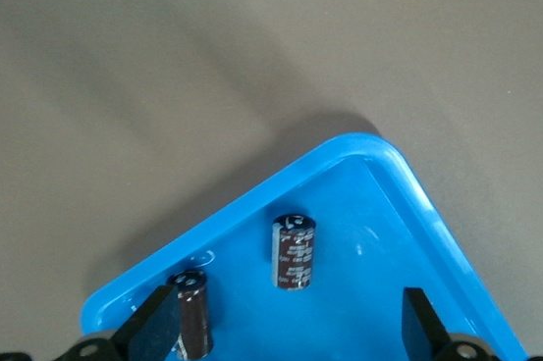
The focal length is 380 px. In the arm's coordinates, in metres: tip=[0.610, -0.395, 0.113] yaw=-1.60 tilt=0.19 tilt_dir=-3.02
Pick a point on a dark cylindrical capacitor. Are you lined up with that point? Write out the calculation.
Dark cylindrical capacitor: at (293, 229)
Going straight down, the gripper lands at: (295, 206)
Error right in the picture ≈ -0.001 m
Error up in the picture ≈ -0.006 m
Picture right, in the arm's axes = (cos(yaw), sin(yaw)) = (cos(-1.60), sin(-1.60)) = (-0.029, -1.000)
Picture up, in the arm's axes = (-sin(yaw), cos(yaw)) = (1.000, -0.029)
Move = error right × picture right + error up × picture up = -0.001 × (-0.029, -1.000) + (-0.006) × (1.000, -0.029) = (-0.006, 0.001) m
Target = tip + move = (0.610, -0.395) + (-0.006, 0.001) = (0.604, -0.394) m
Distance to move = √((-0.006)² + 0.001²) = 0.006 m
Lined up (within 0.02 m)? 0.006 < 0.02, so yes
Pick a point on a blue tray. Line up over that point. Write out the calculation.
Blue tray: at (327, 336)
Going straight down, the gripper lands at: (295, 206)
Error right in the picture ≈ 0.022 m
Error up in the picture ≈ -0.115 m
Picture right, in the arm's axes = (cos(yaw), sin(yaw)) = (cos(-1.60), sin(-1.60)) = (-0.029, -1.000)
Picture up, in the arm's axes = (-sin(yaw), cos(yaw)) = (1.000, -0.029)
Move = error right × picture right + error up × picture up = 0.022 × (-0.029, -1.000) + (-0.115) × (1.000, -0.029) = (-0.116, -0.019) m
Target = tip + move = (0.610, -0.395) + (-0.116, -0.019) = (0.494, -0.414) m
Distance to move = √((-0.116)² + (-0.019)²) = 0.118 m
Lined up before moving (within 0.02 m)? 0.118 ≥ 0.02, so no
